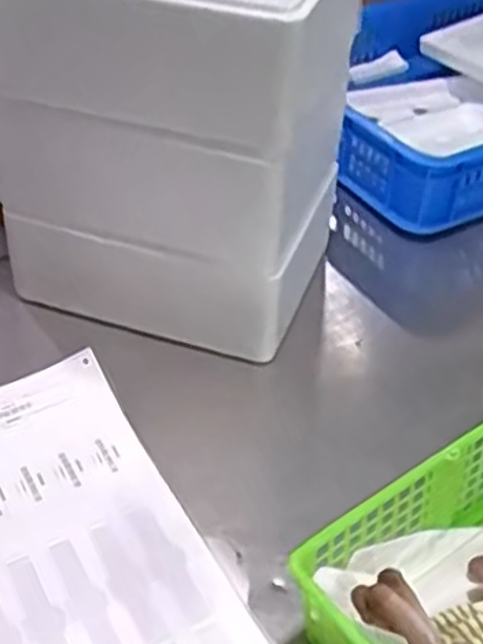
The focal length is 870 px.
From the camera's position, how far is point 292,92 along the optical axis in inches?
28.13

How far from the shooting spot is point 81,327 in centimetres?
93.6

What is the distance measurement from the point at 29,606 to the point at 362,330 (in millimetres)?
477

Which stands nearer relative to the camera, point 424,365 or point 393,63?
point 424,365

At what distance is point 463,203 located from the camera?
108.0 centimetres

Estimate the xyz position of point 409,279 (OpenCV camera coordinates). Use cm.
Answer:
(20.1, -5.0, 105.5)

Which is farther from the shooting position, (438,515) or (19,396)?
(19,396)

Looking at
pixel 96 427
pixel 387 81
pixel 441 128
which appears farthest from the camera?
pixel 387 81

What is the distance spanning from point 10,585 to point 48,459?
5.09 inches

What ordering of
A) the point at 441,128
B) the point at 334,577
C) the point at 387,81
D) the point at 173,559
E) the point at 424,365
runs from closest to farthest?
the point at 334,577 < the point at 173,559 < the point at 424,365 < the point at 441,128 < the point at 387,81

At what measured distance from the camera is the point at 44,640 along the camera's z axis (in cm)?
65.9

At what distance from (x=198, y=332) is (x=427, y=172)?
1.156ft

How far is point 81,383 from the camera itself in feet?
2.810

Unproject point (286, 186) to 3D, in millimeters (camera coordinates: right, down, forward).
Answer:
(39, -120, 784)

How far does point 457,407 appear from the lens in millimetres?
933

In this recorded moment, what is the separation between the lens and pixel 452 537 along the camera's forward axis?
73.6 cm

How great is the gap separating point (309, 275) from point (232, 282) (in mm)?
183

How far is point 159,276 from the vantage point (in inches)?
35.02

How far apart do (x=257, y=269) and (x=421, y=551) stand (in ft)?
1.004

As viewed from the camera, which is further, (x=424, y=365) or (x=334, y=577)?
(x=424, y=365)

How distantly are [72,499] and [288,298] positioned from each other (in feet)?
1.153

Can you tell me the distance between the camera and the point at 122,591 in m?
0.696

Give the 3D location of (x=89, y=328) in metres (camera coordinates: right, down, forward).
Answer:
(-0.164, 0.008, 0.936)
